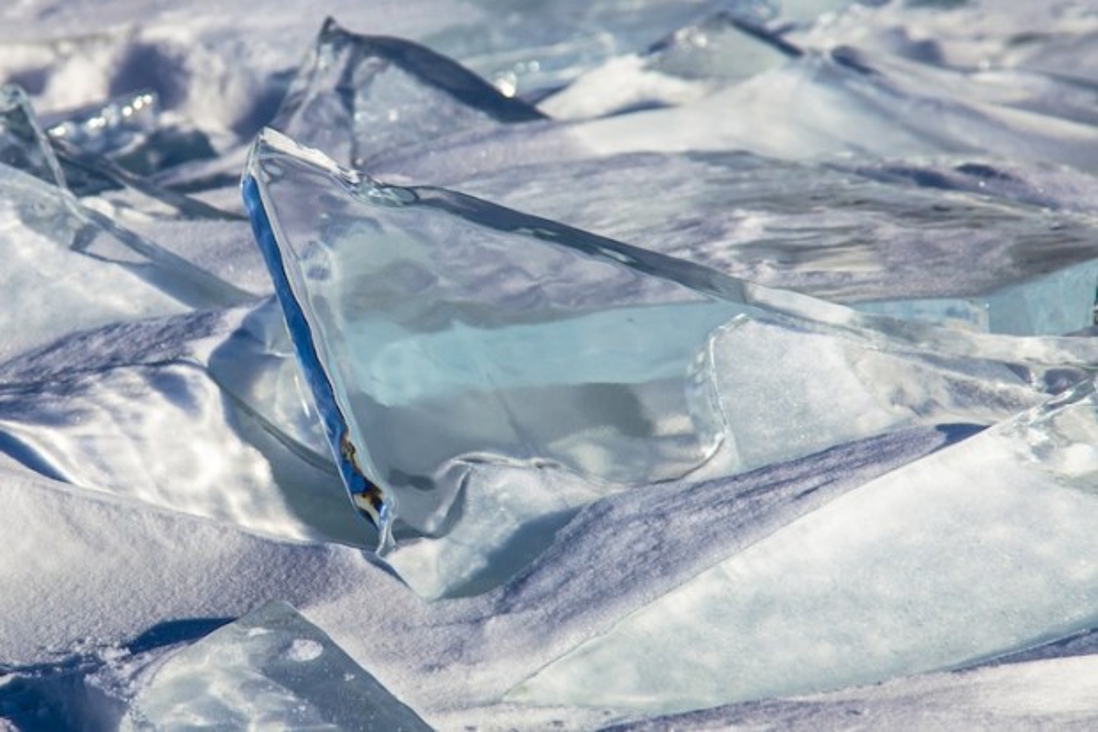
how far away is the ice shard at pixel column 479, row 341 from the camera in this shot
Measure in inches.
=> 87.4 inches.
